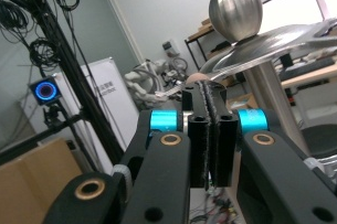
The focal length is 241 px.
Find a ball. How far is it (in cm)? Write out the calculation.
Position in the image: (234, 10)
Edges: (209, 12), (262, 12)
Apparent size = 262 - 209 = 53 px
Real size ≈ 3.1 cm
Distance = focal length × real size / apparent size = 241 × 3.1 / 53 = 14.1 cm
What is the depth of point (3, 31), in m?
1.429
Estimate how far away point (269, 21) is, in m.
1.645
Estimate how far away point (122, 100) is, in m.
2.553
